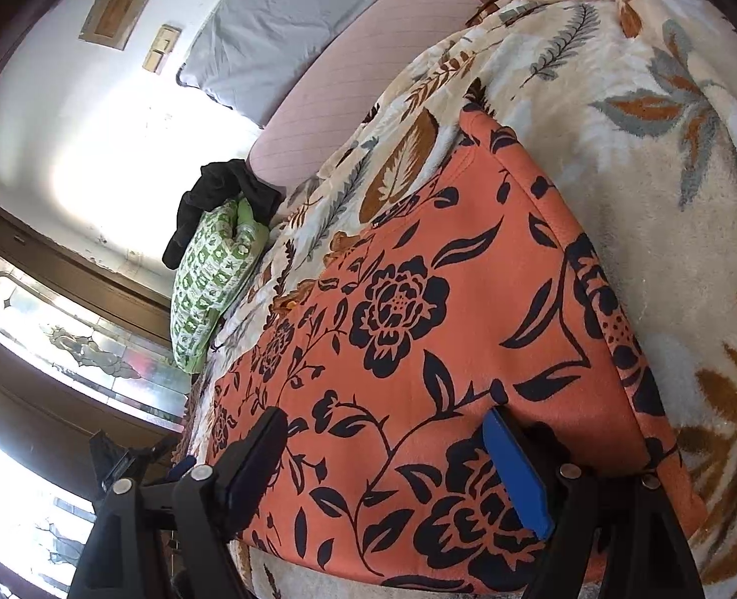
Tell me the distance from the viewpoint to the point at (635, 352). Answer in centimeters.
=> 6.5 centimetres
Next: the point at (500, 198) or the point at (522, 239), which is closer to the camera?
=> The point at (522, 239)
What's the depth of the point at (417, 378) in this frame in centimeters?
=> 13.8 centimetres
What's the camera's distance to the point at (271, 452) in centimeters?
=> 9.1 centimetres
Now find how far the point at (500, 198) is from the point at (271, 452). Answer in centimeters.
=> 15.1 centimetres
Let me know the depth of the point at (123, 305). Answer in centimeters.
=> 108.8 centimetres
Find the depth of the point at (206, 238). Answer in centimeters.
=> 65.9 centimetres
